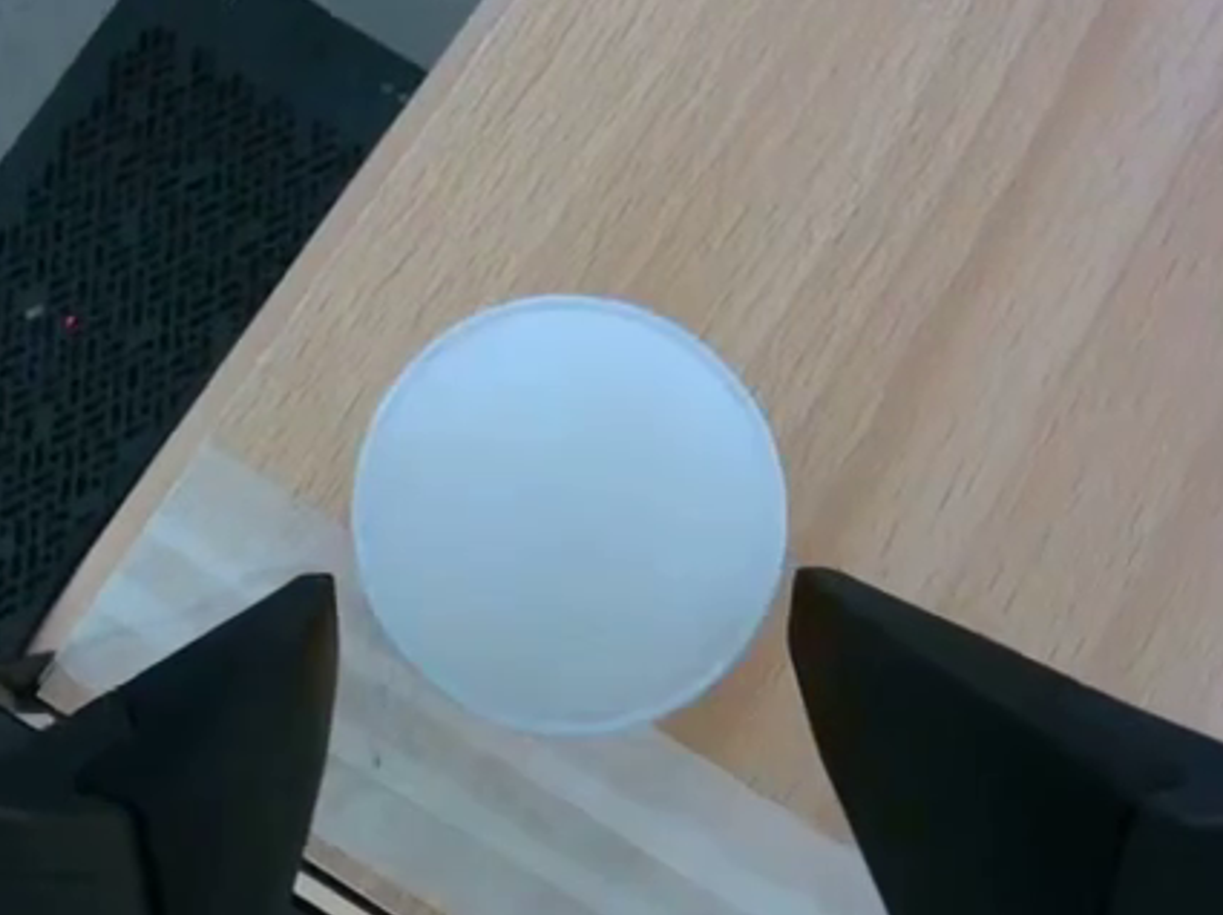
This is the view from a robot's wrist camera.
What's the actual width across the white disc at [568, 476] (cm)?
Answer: 4.4 centimeters
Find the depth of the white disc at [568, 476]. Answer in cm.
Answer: 9.4 centimeters
